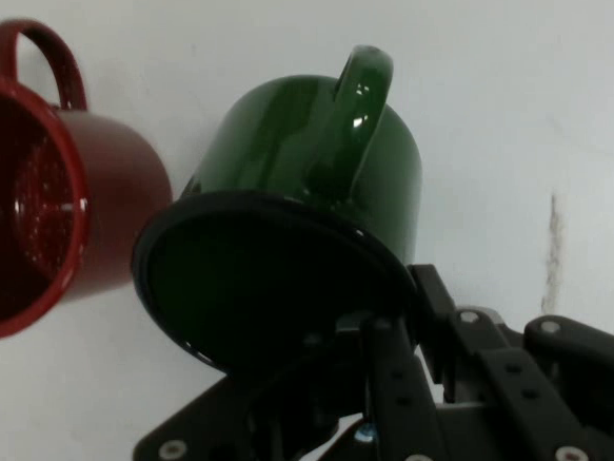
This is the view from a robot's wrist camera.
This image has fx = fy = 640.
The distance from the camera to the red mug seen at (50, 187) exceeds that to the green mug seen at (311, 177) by 143 millimeters.
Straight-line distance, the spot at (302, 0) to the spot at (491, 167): 112 millimeters.
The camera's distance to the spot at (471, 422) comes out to 113 millimeters.
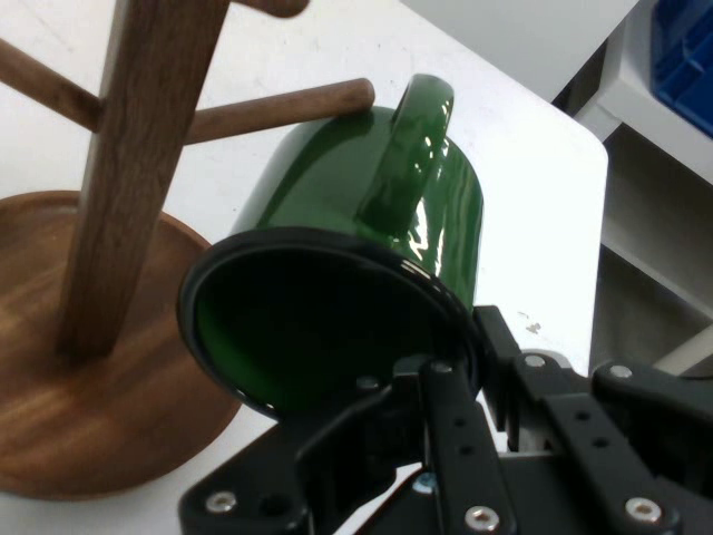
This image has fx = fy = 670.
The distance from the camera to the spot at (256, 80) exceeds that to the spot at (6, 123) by 110 millimeters.
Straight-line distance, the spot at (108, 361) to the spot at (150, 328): 25 millimeters.
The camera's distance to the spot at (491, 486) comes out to 100 millimeters.
